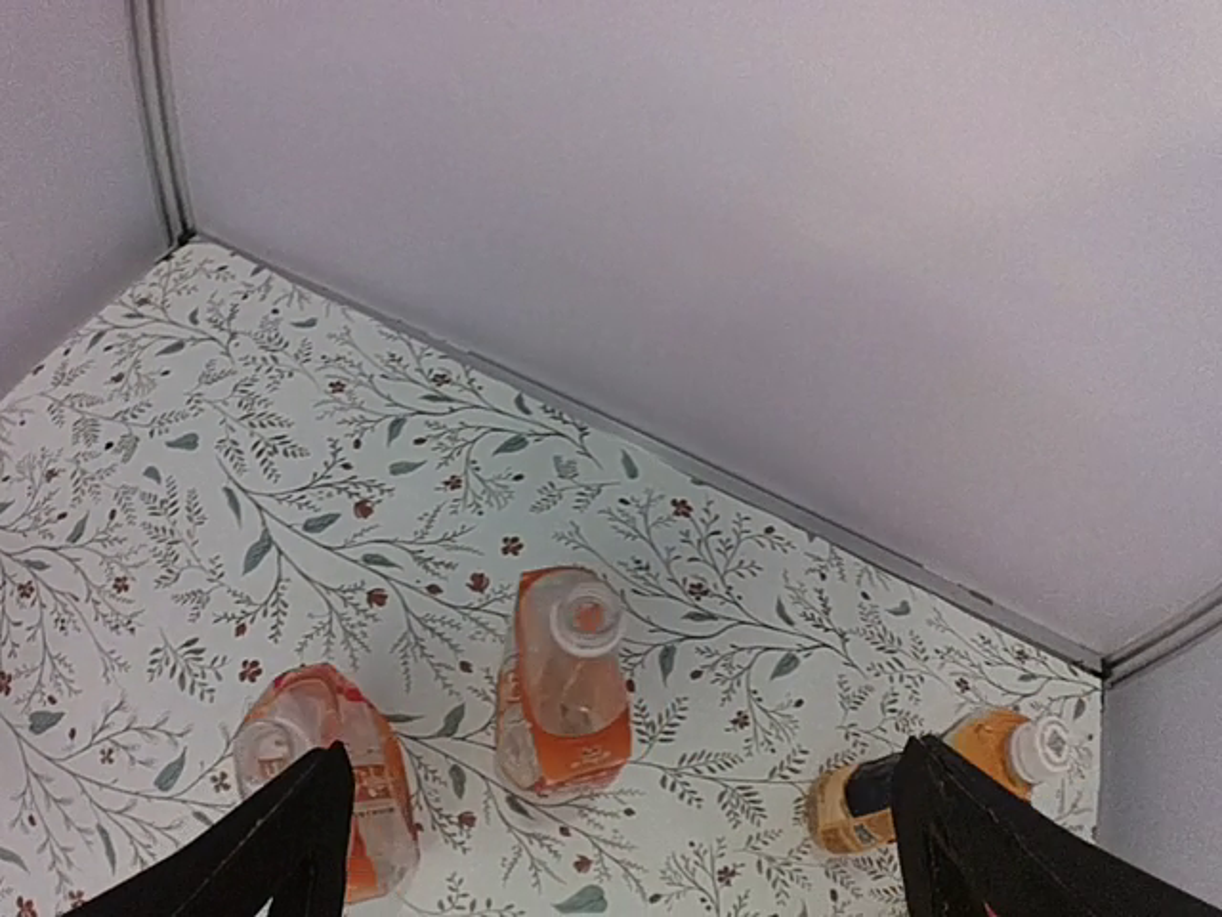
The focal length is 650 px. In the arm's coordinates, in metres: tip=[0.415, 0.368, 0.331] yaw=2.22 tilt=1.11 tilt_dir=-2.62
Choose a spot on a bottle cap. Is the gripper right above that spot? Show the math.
Bottle cap: pixel (587, 619)
Where the gripper would land: (500, 858)
Error right in the image: about 0.028 m
Error up in the image: about 0.106 m
Image right, in the arm's axes = (cos(yaw), sin(yaw)) = (cos(2.22), sin(2.22)) = (-0.605, 0.797)
Image up, in the arm's axes = (-sin(yaw), cos(yaw)) = (-0.797, -0.605)
Move = error right * image right + error up * image up = 0.028 * (-0.605, 0.797) + 0.106 * (-0.797, -0.605) = (-0.101, -0.042) m
New position = tip + move = (0.415, 0.368) + (-0.101, -0.042) = (0.314, 0.326) m
Distance to move = sqrt((-0.101)^2 + (-0.042)^2) = 0.109 m
Lined up (within 0.02 m)? 0.109 >= 0.02, so no
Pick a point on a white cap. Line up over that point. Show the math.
White cap: pixel (1041, 740)
Where the gripper would land: (500, 858)
Error right in the image: about 0.226 m
Error up in the image: about 0.020 m
Image right, in the arm's axes = (cos(yaw), sin(yaw)) = (cos(2.22), sin(2.22)) = (-0.605, 0.797)
Image up, in the arm's axes = (-sin(yaw), cos(yaw)) = (-0.797, -0.605)
Move = error right * image right + error up * image up = 0.226 * (-0.605, 0.797) + 0.020 * (-0.797, -0.605) = (-0.153, 0.168) m
New position = tip + move = (0.415, 0.368) + (-0.153, 0.168) = (0.262, 0.536) m
Distance to move = sqrt((-0.153)^2 + 0.168^2) = 0.227 m
Lined up before moving (within 0.02 m)? 0.227 >= 0.02, so no
